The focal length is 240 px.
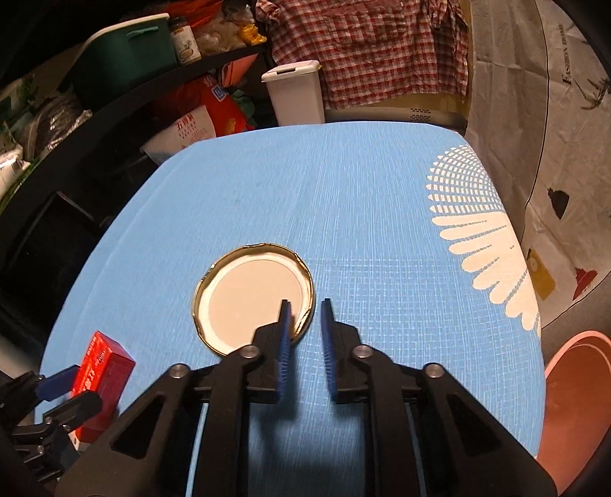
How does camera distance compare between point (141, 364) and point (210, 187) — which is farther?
point (210, 187)

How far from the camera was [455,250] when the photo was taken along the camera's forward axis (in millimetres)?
134

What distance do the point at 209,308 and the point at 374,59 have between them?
1004 millimetres

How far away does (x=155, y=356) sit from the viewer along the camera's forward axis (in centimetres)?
12.5

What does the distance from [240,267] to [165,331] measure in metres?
0.073

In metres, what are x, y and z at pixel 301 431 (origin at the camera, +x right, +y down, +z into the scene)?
(-0.002, 0.088, 0.090)

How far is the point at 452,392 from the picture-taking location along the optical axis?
5.3 centimetres

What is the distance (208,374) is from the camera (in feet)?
0.228

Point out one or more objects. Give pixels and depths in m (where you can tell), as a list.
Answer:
- red checked cloth [382, 50]
- pink tub [573, 401]
- white bin [296, 95]: 0.692 m
- round gold-rimmed jar lid [251, 298]: 0.139 m

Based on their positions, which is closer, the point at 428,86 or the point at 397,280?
the point at 397,280

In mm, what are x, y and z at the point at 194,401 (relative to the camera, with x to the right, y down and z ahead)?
(-37, 51, 61)

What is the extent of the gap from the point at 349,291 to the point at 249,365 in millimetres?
78

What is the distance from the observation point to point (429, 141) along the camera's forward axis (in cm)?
22.5

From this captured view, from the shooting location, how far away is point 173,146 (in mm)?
429

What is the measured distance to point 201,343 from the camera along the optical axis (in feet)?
0.421

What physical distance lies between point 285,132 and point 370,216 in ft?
0.646

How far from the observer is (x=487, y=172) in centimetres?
57.3

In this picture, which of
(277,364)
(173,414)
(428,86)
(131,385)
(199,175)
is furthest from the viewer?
(428,86)
